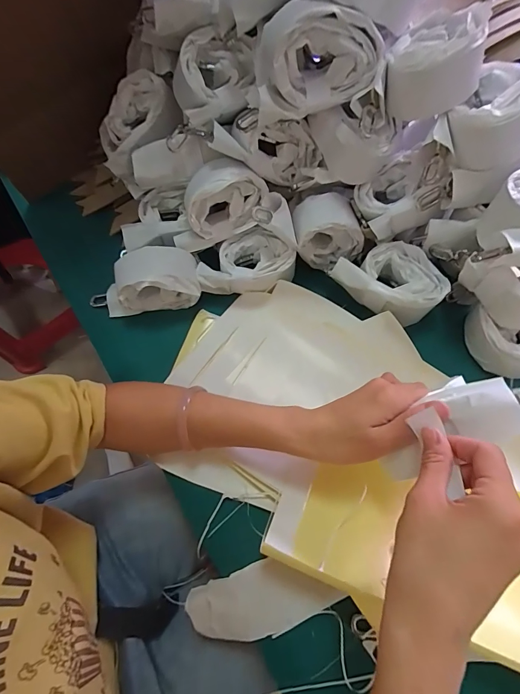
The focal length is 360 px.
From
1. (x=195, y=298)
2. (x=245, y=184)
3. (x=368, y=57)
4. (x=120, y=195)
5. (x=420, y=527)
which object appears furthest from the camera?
(x=120, y=195)

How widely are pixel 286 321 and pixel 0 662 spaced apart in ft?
1.17

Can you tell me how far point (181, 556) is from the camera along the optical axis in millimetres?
440

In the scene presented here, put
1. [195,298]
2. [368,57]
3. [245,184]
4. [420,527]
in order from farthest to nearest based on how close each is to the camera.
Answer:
[195,298] > [245,184] > [368,57] > [420,527]

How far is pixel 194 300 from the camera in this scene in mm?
432

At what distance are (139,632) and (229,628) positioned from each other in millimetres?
116

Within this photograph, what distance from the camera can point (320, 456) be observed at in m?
0.29

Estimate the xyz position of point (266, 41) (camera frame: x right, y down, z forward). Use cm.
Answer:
(0.6, -27.5, 32.4)

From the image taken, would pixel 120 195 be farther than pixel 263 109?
Yes

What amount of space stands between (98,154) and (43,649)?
0.58 m

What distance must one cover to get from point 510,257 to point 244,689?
1.651ft

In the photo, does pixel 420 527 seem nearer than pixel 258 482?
Yes

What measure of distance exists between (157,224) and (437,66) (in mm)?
318

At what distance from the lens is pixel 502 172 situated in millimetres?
329

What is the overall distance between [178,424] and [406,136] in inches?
15.76

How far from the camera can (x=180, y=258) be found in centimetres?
41.3

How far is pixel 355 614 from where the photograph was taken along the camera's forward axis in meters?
0.31

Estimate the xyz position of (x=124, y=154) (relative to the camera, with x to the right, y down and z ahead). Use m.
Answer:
(-0.159, -0.226, 0.423)

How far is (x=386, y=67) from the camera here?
0.31 metres

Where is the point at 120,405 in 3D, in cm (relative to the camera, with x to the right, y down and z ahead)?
(-13.2, 5.5, 34.2)

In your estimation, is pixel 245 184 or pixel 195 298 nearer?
pixel 245 184

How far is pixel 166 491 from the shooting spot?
45.8 cm

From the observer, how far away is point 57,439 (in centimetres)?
30.4
